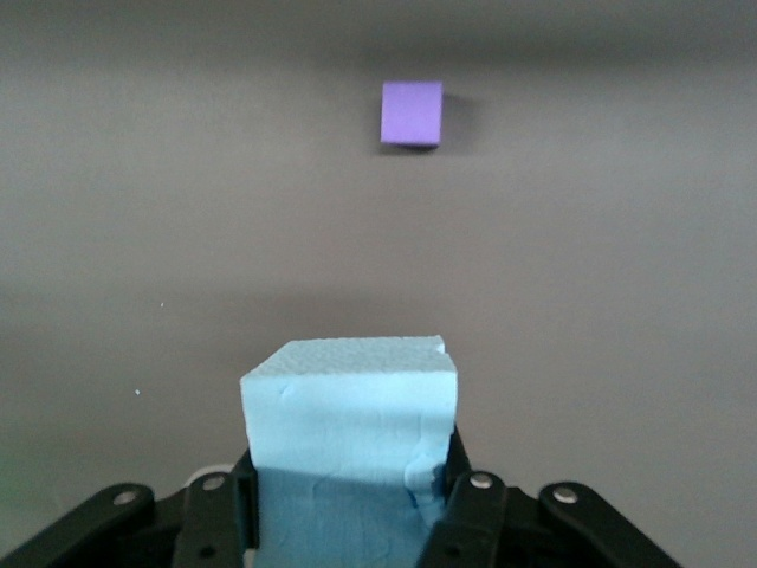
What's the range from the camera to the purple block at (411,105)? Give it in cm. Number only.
48.2

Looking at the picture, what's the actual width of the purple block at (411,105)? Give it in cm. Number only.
6.1

